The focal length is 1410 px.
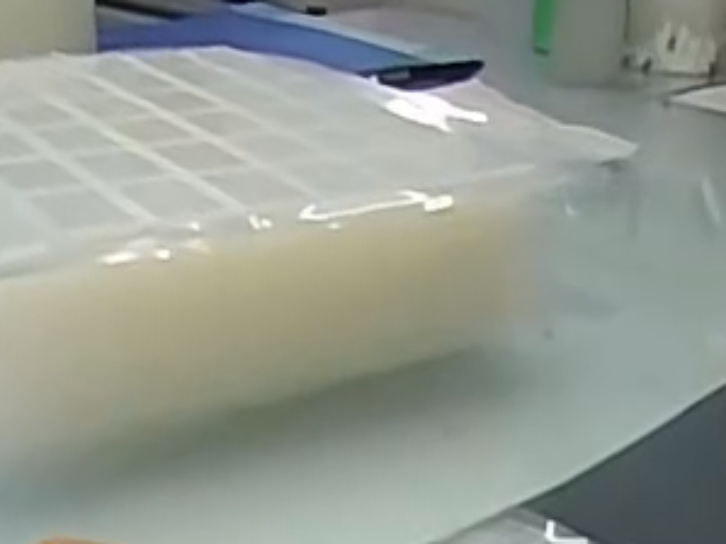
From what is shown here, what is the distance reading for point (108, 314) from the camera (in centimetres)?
43.3

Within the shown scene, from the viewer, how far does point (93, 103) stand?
606 millimetres

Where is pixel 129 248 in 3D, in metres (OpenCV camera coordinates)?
(-0.071, -0.007, 0.435)

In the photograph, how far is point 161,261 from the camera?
434 mm

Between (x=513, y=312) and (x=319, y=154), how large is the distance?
0.097 meters

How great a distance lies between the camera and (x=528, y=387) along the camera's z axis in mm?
575

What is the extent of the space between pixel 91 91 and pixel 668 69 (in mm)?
681

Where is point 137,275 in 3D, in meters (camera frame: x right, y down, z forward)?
(-0.069, 0.001, 0.432)

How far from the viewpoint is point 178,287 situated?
1.456 ft

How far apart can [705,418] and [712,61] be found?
724 mm

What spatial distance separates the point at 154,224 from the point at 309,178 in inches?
3.12

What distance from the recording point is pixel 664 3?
119.8 cm

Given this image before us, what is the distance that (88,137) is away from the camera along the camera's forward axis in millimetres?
549

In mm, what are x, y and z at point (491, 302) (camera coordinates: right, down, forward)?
(49, 12, 538)

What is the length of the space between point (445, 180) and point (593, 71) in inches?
28.71

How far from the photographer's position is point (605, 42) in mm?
1192

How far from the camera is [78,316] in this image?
42.7 cm

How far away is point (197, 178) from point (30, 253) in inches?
3.31
